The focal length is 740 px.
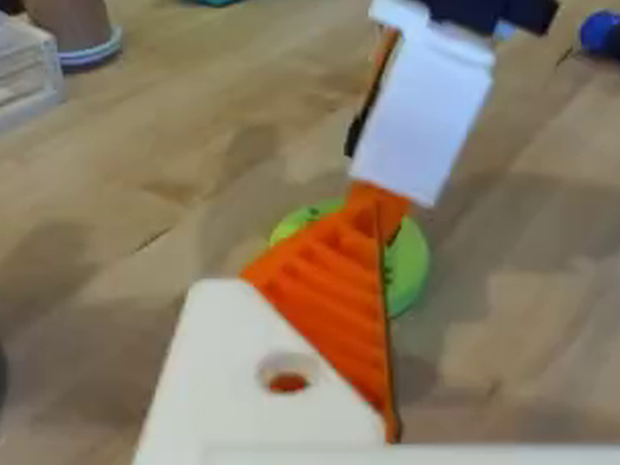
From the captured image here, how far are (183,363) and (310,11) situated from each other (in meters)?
0.627

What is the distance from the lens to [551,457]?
8.4 cm

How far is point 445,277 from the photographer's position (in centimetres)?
41.8

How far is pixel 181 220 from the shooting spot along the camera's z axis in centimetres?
45.6

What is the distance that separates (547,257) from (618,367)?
0.085 meters

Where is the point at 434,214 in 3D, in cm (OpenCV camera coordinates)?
(7.9, -1.2, 46.2)

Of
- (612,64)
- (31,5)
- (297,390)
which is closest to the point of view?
(297,390)

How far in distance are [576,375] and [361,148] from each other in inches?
6.59

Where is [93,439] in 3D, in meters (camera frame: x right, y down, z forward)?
(-0.093, 0.089, 0.339)

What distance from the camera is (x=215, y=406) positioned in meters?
0.104

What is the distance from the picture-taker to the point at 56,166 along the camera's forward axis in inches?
19.49

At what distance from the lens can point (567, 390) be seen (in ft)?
1.176

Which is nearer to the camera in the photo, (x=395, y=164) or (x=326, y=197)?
(x=395, y=164)

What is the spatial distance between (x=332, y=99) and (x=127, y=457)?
0.323 metres

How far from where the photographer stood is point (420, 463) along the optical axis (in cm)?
8.6

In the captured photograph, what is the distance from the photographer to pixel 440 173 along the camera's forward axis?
0.977 feet

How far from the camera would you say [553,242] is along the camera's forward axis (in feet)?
1.450

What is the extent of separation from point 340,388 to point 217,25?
605 mm

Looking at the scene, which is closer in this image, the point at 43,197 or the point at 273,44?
the point at 43,197

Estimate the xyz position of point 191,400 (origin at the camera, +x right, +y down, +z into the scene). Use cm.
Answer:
(-1.6, 2.3, 10.5)

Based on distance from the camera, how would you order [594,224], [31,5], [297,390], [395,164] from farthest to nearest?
1. [31,5]
2. [594,224]
3. [395,164]
4. [297,390]

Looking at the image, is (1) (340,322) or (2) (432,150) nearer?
(1) (340,322)

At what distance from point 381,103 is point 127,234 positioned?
21.2cm
